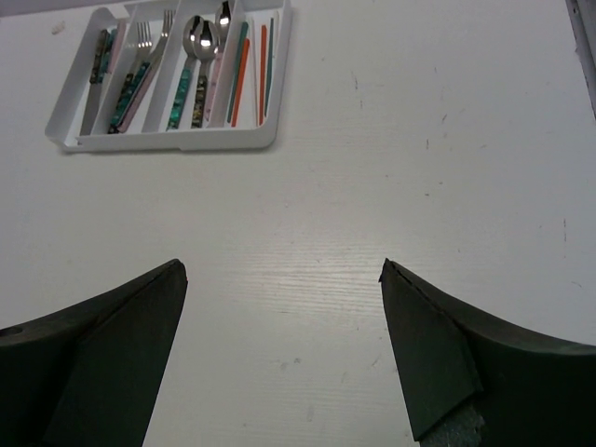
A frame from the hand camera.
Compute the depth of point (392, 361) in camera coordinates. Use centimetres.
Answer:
36.4 cm.
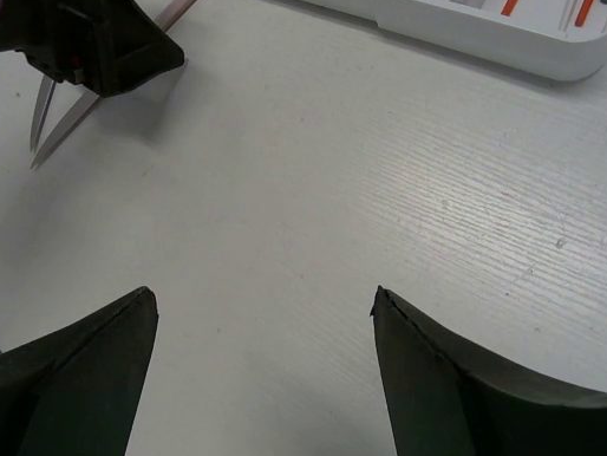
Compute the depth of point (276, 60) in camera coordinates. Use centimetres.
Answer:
34.8 cm.
